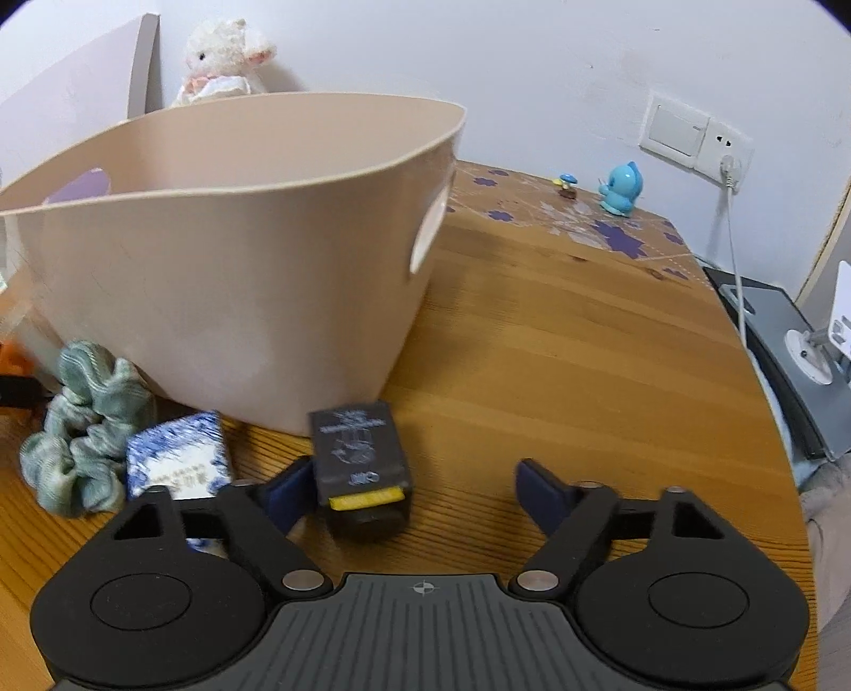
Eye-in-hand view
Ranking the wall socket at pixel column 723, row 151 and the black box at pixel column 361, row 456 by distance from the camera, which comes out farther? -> wall socket
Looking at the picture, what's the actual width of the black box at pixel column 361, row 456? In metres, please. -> 0.031
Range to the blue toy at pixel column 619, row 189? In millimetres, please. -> 390
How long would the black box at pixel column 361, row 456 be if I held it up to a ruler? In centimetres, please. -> 5.0
